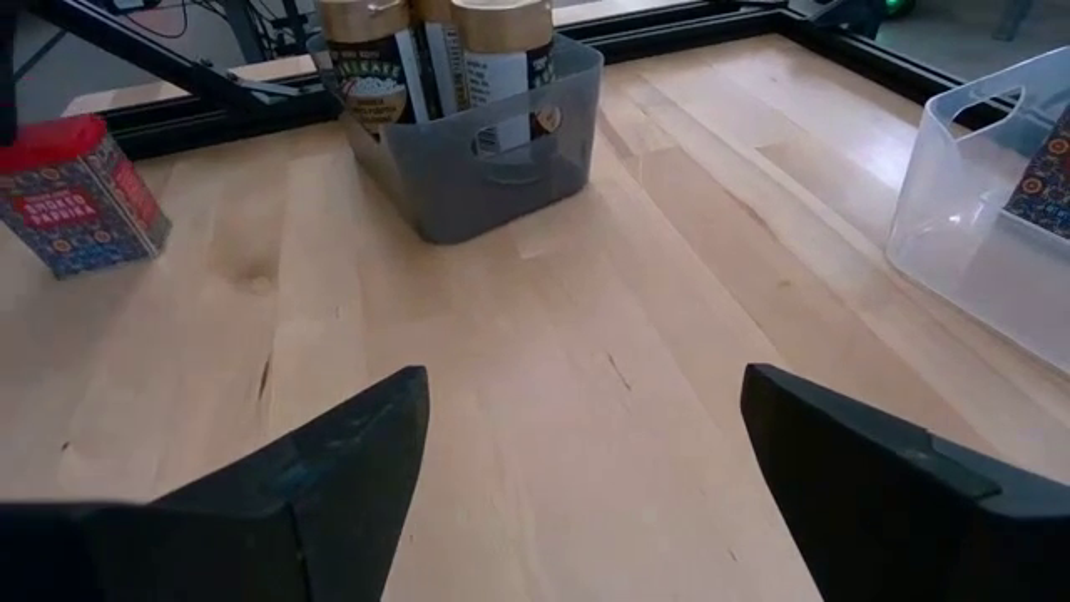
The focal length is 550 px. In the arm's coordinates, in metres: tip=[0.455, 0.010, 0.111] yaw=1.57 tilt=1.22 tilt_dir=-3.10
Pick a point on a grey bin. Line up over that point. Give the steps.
Grey bin: pixel (458, 193)
Spot straight below the gripper: below the picture
Gap right in the picture ≈ -0.064 m
Gap up in the picture ≈ 0.210 m
Picture right, in the arm's axes = (cos(yaw), sin(yaw)) = (cos(1.57), sin(1.57)) = (0.001, 1.000)
Picture up, in the arm's axes = (-sin(yaw), cos(yaw)) = (-1.000, 0.001)
Move = gap right × picture right + gap up × picture up = -0.064 × (0.001, 1.000) + 0.210 × (-1.000, 0.001) = (-0.210, -0.064) m
New position = tip + move = (0.455, 0.010) + (-0.210, -0.064) = (0.245, -0.054) m
Length of the move = √((-0.210)² + (-0.064)²) = 0.220 m
Lined up already (within 0.02 m)? 0.220 ≥ 0.02, so no
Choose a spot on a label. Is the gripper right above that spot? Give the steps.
Label: pixel (377, 66)
Spot straight below the gripper: below the picture
Gap right in the picture ≈ -0.114 m
Gap up in the picture ≈ 0.282 m
Picture right, in the arm's axes = (cos(yaw), sin(yaw)) = (cos(1.57), sin(1.57)) = (0.001, 1.000)
Picture up, in the arm's axes = (-sin(yaw), cos(yaw)) = (-1.000, 0.001)
Move = gap right × picture right + gap up × picture up = -0.114 × (0.001, 1.000) + 0.282 × (-1.000, 0.001) = (-0.282, -0.114) m
New position = tip + move = (0.455, 0.010) + (-0.282, -0.114) = (0.173, -0.104) m
Length of the move = √((-0.282)² + (-0.114)²) = 0.304 m
Lined up (within 0.02 m)? 0.304 ≥ 0.02, so no
